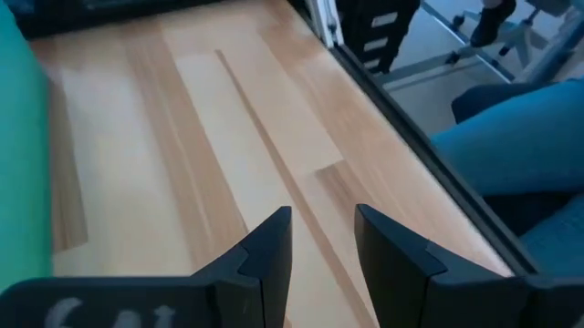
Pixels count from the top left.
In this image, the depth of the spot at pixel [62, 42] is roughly 27.5 cm.
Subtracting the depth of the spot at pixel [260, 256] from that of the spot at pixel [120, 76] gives 19.2 cm.
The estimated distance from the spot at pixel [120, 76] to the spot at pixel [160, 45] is 5.2 cm.
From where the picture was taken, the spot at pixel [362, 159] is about 23.1 cm away.
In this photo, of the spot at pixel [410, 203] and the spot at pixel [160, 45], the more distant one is the spot at pixel [160, 45].
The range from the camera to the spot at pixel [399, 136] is 24.7 cm.
